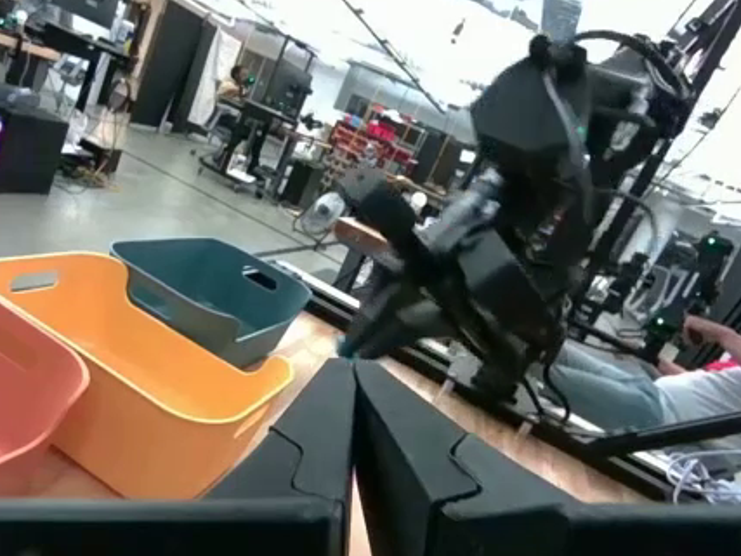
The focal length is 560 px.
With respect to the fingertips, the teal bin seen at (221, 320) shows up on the left side of the frame.
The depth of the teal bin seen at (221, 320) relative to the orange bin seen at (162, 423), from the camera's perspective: farther.
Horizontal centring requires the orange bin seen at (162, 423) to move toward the right.
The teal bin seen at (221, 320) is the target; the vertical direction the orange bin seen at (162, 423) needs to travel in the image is up.
